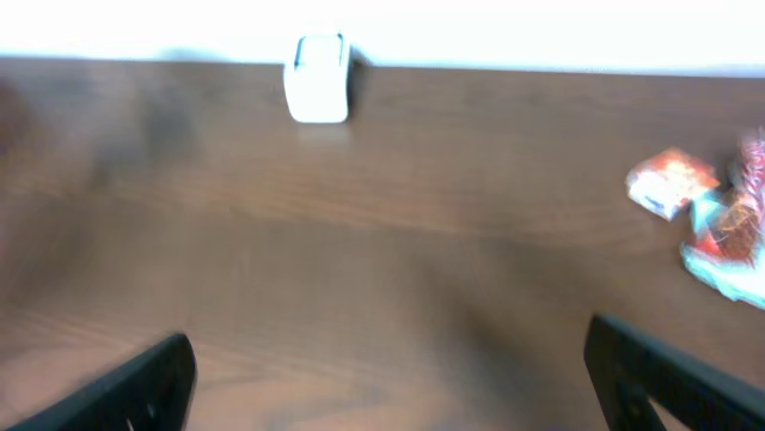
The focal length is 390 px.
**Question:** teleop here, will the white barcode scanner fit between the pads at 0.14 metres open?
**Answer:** Yes.

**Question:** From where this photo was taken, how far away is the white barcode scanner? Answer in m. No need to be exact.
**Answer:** About 0.55 metres from the camera.

